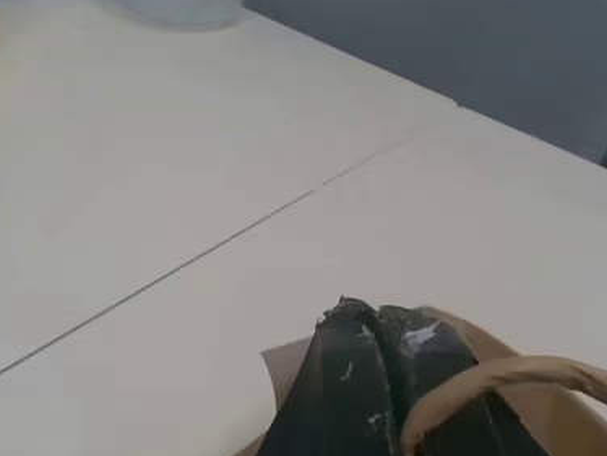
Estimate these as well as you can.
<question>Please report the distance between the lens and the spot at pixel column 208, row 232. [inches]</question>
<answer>14.9 inches or so.</answer>
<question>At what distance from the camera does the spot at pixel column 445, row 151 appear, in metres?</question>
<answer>Looks like 0.550 metres.</answer>
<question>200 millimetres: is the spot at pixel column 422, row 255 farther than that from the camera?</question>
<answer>yes</answer>
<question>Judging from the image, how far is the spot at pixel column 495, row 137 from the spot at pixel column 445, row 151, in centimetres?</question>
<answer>About 8.4 centimetres, straight-line.</answer>
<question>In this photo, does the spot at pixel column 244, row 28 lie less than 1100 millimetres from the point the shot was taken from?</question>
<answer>yes</answer>
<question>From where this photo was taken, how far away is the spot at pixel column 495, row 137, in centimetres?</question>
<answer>It's about 60.6 centimetres away.</answer>
